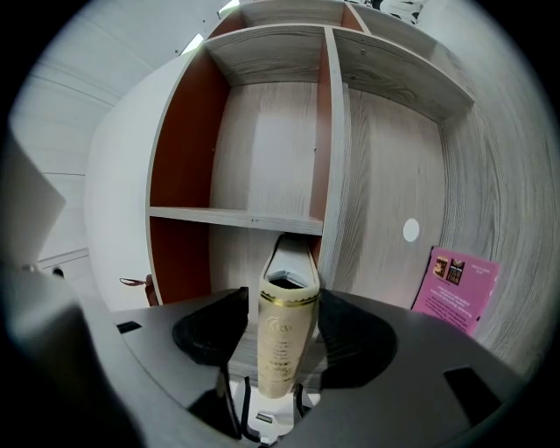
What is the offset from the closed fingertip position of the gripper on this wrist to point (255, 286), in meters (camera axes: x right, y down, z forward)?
(-0.047, 0.075, 0.152)

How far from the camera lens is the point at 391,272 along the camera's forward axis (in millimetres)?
224

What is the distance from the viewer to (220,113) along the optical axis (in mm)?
212

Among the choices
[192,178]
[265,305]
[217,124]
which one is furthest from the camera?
[217,124]

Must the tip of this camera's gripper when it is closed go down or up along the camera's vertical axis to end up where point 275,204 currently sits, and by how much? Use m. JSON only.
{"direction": "up", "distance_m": 0.091}

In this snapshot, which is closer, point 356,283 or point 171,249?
point 171,249

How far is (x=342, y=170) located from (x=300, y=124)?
188 mm

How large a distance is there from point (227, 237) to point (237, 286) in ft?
0.360

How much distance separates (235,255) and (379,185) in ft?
1.020

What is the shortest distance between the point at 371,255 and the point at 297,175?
207mm

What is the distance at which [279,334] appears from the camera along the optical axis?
0.079 m

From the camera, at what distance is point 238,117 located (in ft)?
0.723

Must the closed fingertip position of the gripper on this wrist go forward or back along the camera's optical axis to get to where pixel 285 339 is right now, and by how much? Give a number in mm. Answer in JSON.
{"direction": "back", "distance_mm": 27}

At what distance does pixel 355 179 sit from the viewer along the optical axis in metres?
0.214

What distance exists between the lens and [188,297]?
0.199 meters

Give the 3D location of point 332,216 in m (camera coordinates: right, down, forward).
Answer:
(0.039, -0.007, 0.098)

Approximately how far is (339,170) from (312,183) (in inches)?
4.96

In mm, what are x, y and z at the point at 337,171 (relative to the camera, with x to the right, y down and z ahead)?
(43, -42, 94)

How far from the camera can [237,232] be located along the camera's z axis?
0.817 ft

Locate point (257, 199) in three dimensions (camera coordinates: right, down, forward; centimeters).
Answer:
(-4.4, -4.8, 23.6)

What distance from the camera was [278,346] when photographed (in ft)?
0.291

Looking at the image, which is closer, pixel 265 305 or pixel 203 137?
pixel 265 305

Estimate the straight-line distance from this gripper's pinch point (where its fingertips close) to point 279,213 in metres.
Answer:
0.149

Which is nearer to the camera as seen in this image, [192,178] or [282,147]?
[192,178]

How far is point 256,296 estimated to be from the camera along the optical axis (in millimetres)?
262

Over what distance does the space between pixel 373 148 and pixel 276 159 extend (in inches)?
7.40

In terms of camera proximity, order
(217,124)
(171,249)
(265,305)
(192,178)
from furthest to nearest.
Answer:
(217,124)
(192,178)
(171,249)
(265,305)
